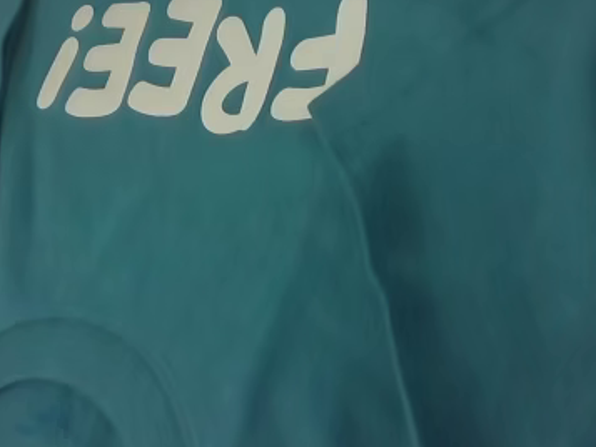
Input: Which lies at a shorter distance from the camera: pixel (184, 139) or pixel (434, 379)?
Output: pixel (434, 379)
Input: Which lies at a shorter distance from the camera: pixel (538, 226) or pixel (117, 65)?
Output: pixel (538, 226)
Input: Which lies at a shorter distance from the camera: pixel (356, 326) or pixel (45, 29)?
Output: pixel (356, 326)
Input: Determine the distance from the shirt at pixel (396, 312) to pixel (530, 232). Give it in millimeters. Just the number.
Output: 46
